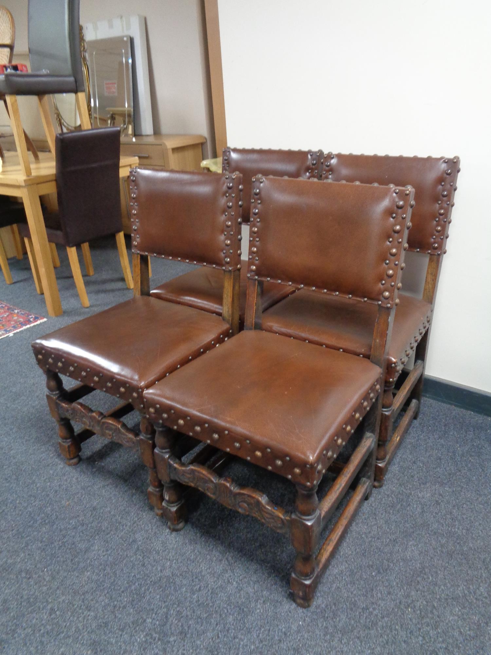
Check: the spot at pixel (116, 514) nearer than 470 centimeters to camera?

yes

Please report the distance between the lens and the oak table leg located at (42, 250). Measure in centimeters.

313.9 centimeters or so.

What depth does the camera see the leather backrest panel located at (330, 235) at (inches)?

It's 67.6 inches away.

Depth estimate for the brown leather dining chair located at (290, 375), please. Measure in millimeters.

Somewhere near 1637 millimeters.

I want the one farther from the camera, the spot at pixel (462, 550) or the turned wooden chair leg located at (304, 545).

The spot at pixel (462, 550) is the more distant one.

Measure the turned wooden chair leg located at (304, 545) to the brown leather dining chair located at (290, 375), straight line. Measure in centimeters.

Around 40.6 centimeters, point to point.

